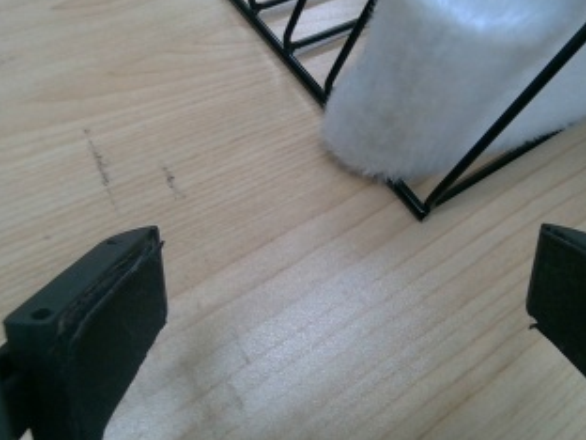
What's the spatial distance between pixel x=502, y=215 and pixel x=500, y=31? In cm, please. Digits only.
8
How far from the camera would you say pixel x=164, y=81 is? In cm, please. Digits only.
17
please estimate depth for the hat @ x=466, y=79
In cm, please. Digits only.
10
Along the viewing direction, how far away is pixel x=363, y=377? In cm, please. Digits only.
12
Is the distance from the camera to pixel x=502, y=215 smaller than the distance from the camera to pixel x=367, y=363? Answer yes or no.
No.
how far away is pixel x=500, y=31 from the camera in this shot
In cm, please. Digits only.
9
